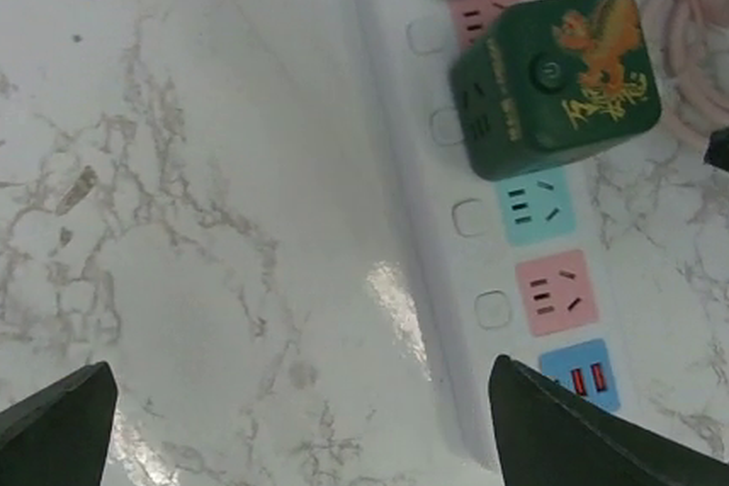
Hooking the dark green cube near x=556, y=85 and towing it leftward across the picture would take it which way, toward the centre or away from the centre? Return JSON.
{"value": "toward the centre"}
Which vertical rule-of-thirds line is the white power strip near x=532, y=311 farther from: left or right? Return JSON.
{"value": "left"}
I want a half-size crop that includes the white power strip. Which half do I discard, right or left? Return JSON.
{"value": "left"}
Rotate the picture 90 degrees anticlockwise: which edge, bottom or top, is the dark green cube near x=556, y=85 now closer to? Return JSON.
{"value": "top"}
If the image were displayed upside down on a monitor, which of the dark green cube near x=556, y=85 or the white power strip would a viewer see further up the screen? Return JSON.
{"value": "the white power strip"}
